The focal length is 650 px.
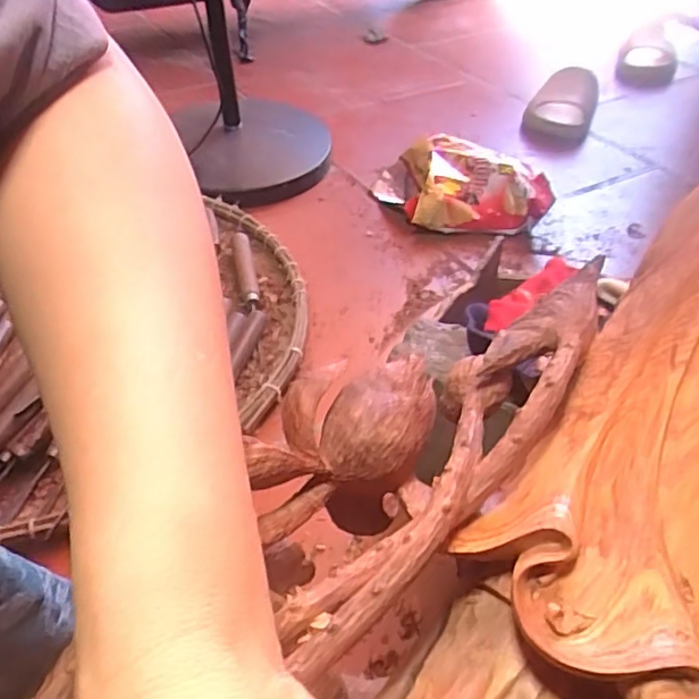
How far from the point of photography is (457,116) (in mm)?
1059

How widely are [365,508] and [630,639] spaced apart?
10.9 centimetres

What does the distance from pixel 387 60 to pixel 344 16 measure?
314 millimetres

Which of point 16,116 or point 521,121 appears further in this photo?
point 521,121

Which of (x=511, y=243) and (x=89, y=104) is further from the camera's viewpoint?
(x=511, y=243)

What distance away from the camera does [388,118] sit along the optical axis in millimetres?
1071

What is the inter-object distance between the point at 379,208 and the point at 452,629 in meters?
0.681

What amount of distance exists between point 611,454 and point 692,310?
0.077 m

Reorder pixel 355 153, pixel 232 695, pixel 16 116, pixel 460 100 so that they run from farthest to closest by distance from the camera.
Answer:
pixel 460 100 → pixel 355 153 → pixel 16 116 → pixel 232 695

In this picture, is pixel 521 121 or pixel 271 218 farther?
pixel 521 121

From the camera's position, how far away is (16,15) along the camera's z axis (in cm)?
18.0

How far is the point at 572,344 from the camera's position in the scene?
10.63 inches

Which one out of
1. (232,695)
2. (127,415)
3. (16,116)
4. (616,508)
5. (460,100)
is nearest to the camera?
(232,695)

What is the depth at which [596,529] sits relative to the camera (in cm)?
22.1

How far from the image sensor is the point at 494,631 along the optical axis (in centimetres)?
21.9

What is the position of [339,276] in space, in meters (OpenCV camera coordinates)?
(-0.011, -0.087, 0.769)

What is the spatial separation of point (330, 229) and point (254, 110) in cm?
26.9

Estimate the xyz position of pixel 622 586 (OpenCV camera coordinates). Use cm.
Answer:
(8.5, 7.4, 20.2)

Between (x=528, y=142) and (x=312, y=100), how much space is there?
1.239 feet

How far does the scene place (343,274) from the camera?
772 mm

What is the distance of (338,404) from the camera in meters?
0.255

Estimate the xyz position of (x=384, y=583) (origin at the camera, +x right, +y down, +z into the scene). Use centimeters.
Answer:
(1.1, 7.3, 20.2)

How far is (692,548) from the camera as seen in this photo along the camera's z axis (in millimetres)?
210
